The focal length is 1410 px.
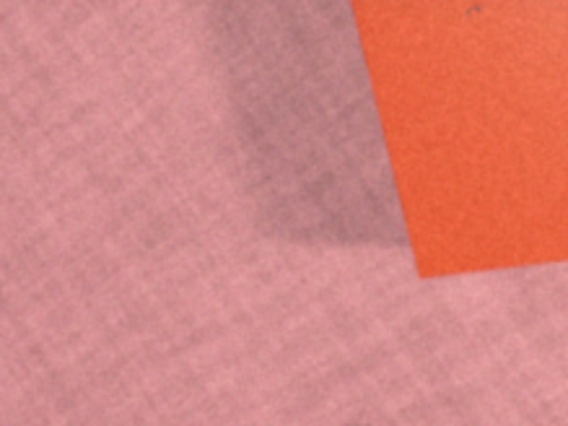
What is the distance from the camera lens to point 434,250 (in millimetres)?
308

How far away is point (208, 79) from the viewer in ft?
1.112

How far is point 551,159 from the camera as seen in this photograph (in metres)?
0.292

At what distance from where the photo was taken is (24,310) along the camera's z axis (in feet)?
1.250

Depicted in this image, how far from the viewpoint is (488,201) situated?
0.300 metres
